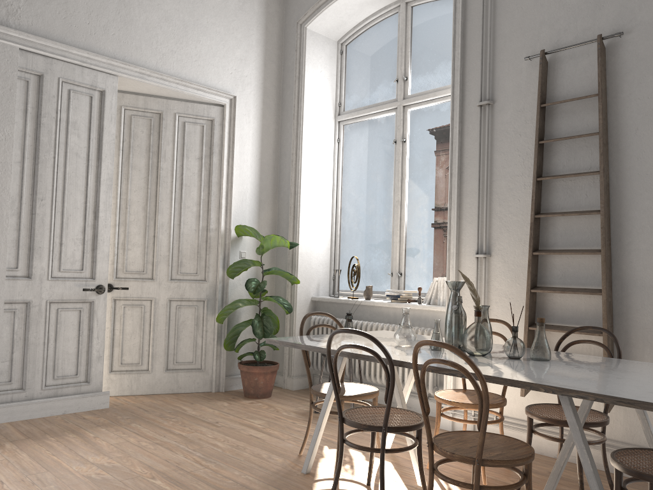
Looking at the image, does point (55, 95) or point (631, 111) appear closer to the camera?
point (631, 111)

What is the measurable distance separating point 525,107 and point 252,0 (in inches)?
127

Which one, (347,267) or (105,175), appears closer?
(105,175)

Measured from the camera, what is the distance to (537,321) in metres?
2.87

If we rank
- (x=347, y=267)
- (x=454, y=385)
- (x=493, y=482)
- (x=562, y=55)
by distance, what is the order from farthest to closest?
(x=347, y=267)
(x=454, y=385)
(x=562, y=55)
(x=493, y=482)

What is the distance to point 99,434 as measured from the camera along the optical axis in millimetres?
3979

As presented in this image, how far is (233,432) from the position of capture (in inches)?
163

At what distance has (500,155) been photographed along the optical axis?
166 inches

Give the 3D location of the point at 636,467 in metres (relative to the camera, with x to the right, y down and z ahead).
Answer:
(1.24, 0.87, 2.26)

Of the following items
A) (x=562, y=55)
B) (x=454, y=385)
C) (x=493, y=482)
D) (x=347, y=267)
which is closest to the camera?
(x=493, y=482)

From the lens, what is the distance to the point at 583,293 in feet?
11.9

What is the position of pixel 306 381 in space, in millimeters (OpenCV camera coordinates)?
(-207, 1350, 5815)

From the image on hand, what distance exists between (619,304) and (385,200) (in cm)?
257

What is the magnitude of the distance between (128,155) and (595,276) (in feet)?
13.4

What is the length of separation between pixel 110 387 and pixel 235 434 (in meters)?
1.70

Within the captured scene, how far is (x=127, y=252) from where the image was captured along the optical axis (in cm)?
526

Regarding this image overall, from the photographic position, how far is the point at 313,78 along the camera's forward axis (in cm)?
594

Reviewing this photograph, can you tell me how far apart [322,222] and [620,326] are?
3.20 metres

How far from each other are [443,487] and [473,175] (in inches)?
90.7

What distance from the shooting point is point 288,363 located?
577 cm

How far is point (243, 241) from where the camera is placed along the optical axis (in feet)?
18.9

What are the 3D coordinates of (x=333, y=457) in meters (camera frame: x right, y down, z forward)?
(0.05, 1.34, 3.65)

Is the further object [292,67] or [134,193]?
[292,67]
